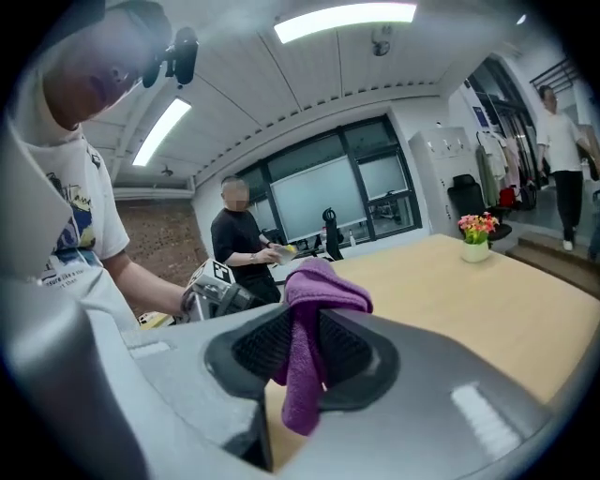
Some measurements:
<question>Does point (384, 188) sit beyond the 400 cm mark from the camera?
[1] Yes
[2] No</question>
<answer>2</answer>
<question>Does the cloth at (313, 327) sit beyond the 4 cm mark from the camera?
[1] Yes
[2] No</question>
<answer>1</answer>
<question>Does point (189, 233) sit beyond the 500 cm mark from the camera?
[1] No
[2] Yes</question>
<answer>1</answer>
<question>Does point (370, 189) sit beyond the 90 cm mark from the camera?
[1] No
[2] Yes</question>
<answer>2</answer>
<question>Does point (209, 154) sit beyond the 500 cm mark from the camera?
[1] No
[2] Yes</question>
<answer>1</answer>
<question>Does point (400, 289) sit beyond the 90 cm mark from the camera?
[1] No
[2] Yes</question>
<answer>1</answer>
